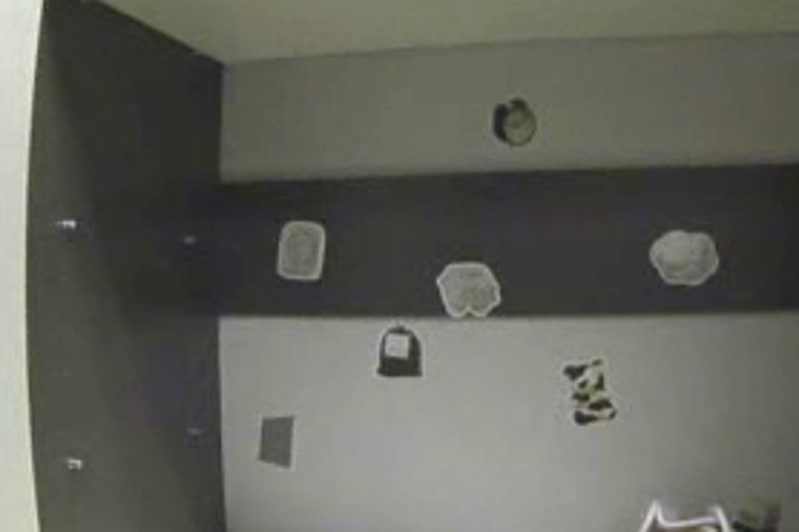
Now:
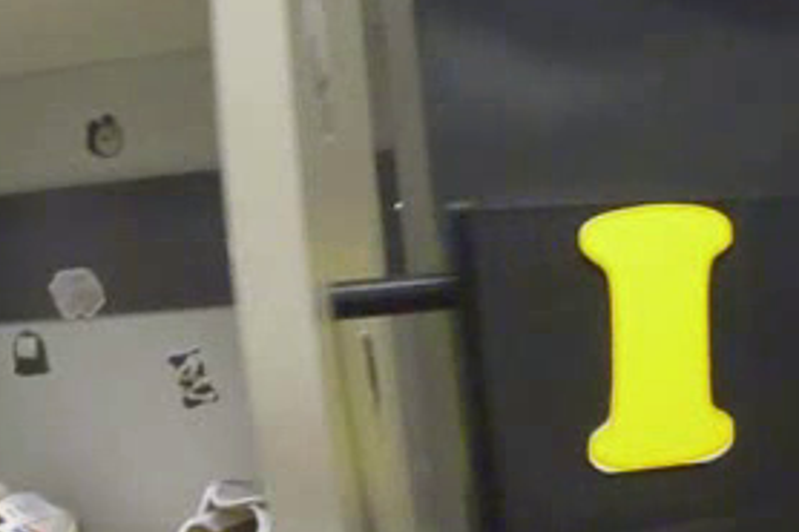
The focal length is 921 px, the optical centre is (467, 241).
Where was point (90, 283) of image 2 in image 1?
[485, 279]
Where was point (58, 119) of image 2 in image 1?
[459, 100]
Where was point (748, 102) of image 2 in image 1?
out of view
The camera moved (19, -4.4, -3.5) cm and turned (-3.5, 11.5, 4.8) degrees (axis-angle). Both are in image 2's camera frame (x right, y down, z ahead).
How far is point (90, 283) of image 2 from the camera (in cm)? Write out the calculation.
Match in image 1: (485, 279)
Lens distortion: too large to triangulate
Estimated depth ≈ 71.9 cm
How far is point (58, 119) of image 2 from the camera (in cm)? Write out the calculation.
Match in image 1: (459, 100)
Lens distortion: too large to triangulate
Estimated depth ≈ 72.0 cm
